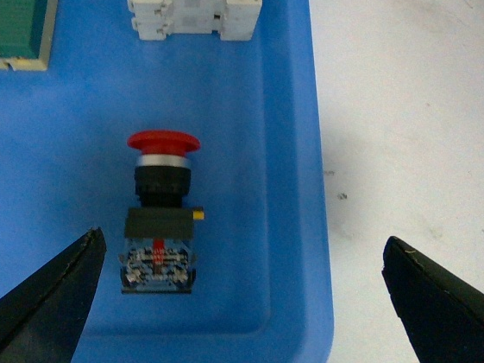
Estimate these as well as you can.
Say how far the tool tip is from the green block at x=2, y=9. No need to be exact.
=> Around 0.17 m
